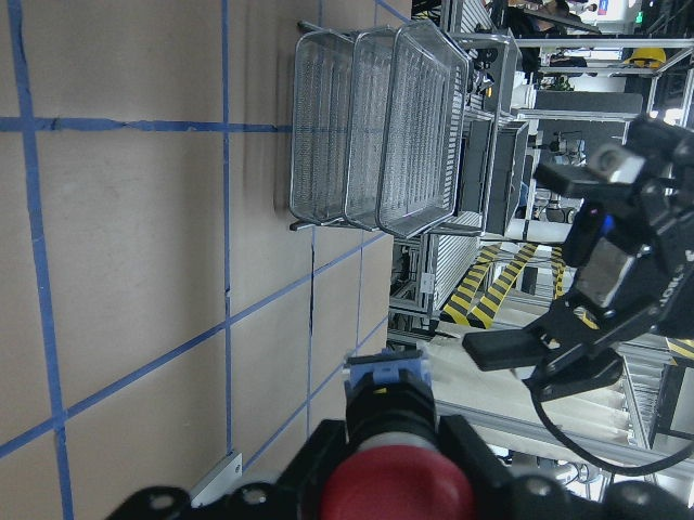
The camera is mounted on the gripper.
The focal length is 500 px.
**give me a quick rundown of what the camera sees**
The view looks sideways onto a tan surface marked with a grid of blue lines, with metal wire baskets on it. Black gripper hardware with a cable is close to the camera at the right, and a round red part sits at the bottom edge. Behind are metal frames, black-and-yellow hazard stripes and a cluttered workshop.

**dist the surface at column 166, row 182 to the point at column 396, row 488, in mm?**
454mm

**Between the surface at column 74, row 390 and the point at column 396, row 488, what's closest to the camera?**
the point at column 396, row 488

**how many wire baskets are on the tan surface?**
Three

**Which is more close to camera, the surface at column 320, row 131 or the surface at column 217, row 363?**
the surface at column 217, row 363

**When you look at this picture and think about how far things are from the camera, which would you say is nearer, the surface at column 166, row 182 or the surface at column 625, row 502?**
the surface at column 625, row 502

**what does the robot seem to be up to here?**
It's not clear from one frame, but the gripper looks empty and may be about to handle the wire baskets.

